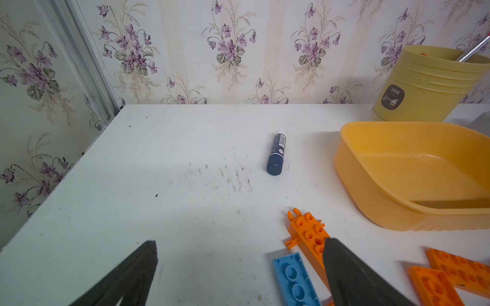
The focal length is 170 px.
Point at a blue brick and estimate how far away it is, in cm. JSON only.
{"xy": [296, 287], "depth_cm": 17.7}
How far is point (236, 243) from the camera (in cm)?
21.2
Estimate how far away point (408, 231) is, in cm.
22.7
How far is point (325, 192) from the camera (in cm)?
26.7
